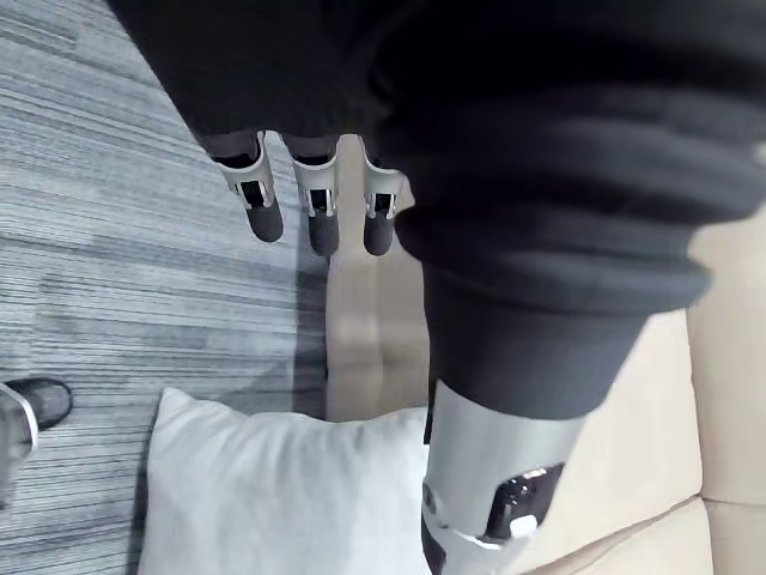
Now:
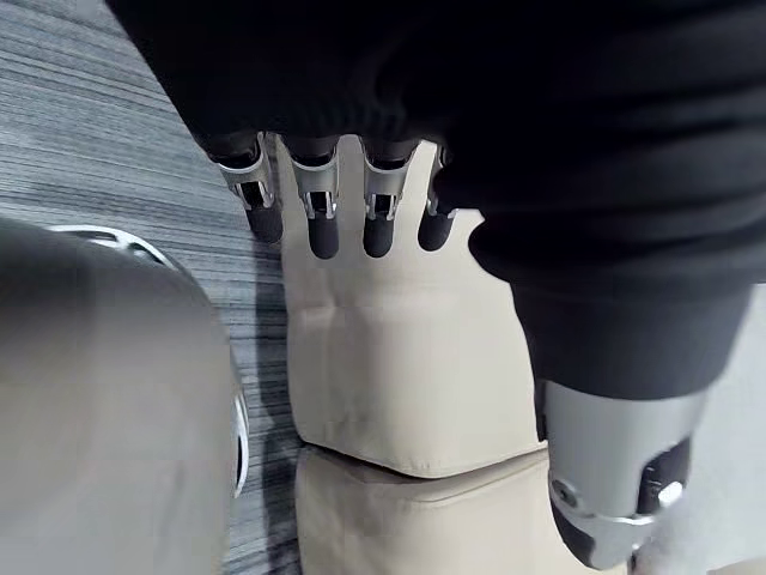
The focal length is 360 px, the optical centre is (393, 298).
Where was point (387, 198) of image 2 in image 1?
on the gripper
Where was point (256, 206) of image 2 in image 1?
on the gripper
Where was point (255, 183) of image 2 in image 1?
on the gripper
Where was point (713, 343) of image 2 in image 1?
on the gripper
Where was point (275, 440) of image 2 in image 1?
hidden
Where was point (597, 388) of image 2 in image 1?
on the gripper
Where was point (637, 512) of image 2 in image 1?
on the gripper
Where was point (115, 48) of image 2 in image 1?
hidden
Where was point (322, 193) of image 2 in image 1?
on the gripper
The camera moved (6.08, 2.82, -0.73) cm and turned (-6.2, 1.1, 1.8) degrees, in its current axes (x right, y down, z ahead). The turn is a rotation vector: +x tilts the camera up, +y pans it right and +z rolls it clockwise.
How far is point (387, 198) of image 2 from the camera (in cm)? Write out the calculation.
Match in image 1: it moves with the camera, so can't triangulate
Estimated depth ~ 16.2 cm
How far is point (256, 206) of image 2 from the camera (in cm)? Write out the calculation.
Match in image 1: it moves with the camera, so can't triangulate
Estimated depth ~ 14.8 cm
